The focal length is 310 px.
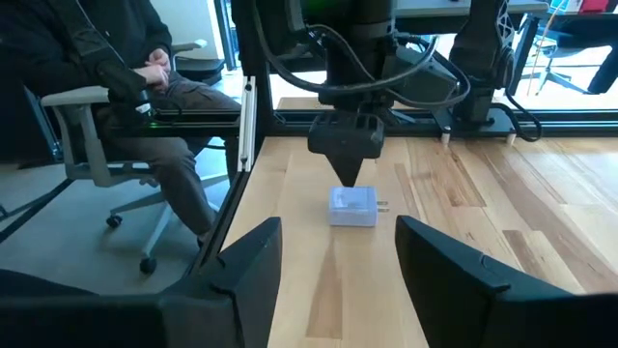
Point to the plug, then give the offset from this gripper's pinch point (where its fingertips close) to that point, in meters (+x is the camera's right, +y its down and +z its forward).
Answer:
[352,204], offset (0.034, 0.015, 0.251)

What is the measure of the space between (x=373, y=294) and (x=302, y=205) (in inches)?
5.92

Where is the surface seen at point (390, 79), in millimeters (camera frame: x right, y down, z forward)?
(62, -77, 252)

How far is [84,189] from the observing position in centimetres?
188.5

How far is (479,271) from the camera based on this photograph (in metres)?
0.067

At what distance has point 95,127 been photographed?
41.42 inches

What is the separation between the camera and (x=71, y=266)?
4.625ft

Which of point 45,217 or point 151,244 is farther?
point 45,217

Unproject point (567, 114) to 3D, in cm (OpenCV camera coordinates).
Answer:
(45.2, -10.8, 55.2)

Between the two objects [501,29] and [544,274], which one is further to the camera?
[501,29]

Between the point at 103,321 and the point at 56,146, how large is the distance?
9.264ft

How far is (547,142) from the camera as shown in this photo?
51.2cm

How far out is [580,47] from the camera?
241.0cm

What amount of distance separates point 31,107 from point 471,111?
2.608 m

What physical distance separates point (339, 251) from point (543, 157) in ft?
1.215

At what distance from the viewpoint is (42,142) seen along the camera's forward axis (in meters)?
2.149

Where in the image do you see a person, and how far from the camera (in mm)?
[136,41], 1193 mm

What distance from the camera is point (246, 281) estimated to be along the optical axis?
0.217ft

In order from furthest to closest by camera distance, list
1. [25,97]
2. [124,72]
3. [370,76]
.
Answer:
[25,97] → [124,72] → [370,76]
